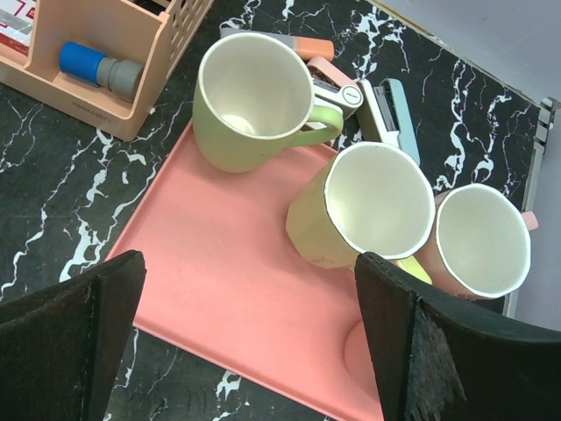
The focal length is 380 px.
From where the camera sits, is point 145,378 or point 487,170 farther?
point 487,170

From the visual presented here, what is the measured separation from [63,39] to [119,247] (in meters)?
0.17

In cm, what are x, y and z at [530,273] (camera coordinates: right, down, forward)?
(29.1, 7.3, 44.9)

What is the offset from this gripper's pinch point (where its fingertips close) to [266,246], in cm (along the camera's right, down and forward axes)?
(0.0, 1.3, 18.9)

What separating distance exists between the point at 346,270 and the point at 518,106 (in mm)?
332

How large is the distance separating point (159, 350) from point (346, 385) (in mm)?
162

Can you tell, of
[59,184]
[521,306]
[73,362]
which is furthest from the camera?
[521,306]

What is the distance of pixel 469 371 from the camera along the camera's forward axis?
0.07 metres

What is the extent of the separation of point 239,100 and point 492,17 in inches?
13.12

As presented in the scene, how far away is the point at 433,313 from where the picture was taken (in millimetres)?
84

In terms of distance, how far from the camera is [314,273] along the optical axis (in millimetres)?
346

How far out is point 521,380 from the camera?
0.06 meters

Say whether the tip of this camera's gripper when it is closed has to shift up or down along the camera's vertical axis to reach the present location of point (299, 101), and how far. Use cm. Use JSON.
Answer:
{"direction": "up", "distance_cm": 10.0}

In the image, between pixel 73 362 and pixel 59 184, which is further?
pixel 59 184

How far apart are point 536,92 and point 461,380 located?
564 mm

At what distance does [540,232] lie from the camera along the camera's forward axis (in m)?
0.47

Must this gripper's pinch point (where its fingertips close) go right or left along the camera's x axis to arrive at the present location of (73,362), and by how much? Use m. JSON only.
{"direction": "left", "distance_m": 0.039}

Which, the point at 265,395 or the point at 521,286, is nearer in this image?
the point at 265,395

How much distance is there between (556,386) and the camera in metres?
0.05

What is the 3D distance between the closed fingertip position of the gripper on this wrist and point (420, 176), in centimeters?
16.8

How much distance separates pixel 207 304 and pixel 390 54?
0.35m

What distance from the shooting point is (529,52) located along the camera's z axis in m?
0.47

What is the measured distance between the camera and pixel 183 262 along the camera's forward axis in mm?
313

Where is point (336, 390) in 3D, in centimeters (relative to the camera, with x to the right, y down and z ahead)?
(4.7, 15.5, 32.6)

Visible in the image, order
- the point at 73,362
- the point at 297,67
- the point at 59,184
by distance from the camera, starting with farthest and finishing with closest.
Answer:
the point at 59,184
the point at 297,67
the point at 73,362

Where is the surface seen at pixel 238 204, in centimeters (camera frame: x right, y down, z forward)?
(-3.8, -0.5, 34.0)

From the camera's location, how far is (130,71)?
30.6 centimetres
